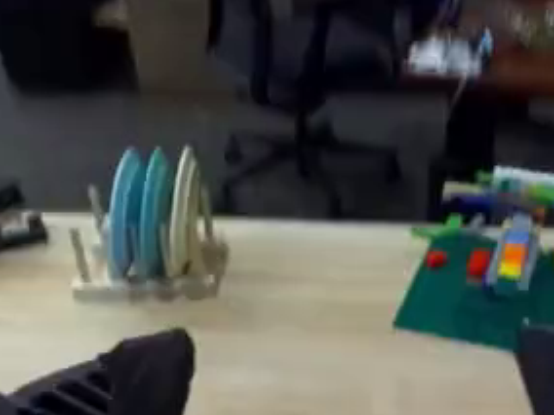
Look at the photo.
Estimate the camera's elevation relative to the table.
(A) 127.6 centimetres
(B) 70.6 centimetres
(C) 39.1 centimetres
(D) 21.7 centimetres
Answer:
C
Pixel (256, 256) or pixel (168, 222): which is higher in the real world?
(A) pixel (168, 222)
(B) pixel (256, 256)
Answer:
A
